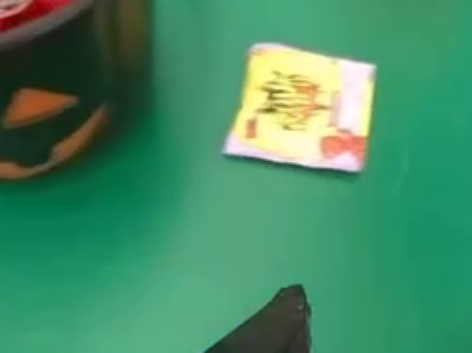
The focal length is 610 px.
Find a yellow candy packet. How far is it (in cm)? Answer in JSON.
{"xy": [303, 122], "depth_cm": 37.0}
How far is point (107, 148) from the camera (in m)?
0.345
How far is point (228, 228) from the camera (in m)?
0.338
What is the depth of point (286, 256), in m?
0.337
